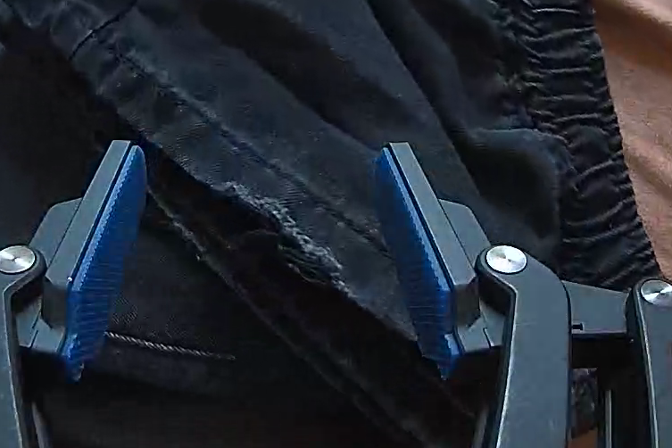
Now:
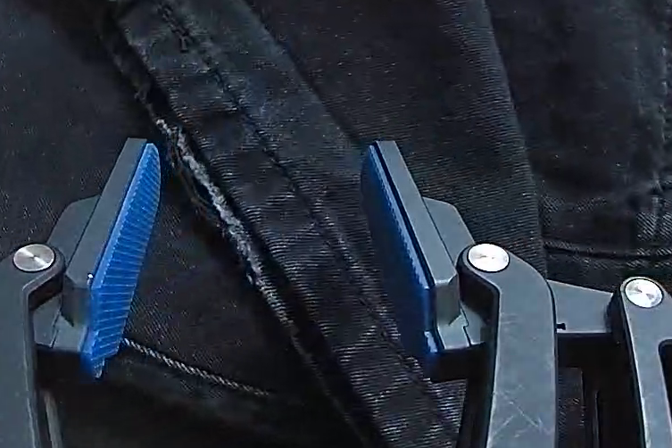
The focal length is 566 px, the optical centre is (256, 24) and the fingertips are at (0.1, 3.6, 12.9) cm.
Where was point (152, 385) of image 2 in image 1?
[139, 371]
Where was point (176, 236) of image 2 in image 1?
[151, 249]
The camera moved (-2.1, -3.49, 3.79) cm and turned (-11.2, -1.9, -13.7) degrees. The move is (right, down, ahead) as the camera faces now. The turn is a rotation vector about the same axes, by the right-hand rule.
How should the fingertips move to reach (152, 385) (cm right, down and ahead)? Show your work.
In image 1: (139, 371)
Lens distortion: too large to triangulate
Depth by eye ≈ 12.1 cm
Right of the camera ≈ -2.7 cm
Down from the camera ≈ 9.2 cm
Offset = (right, down, depth) − fingertips = (-2.7, 9.2, 12.1) − (0.1, 3.6, 12.9) = (-2.8, 5.6, -0.8) cm
Between the fingers? no
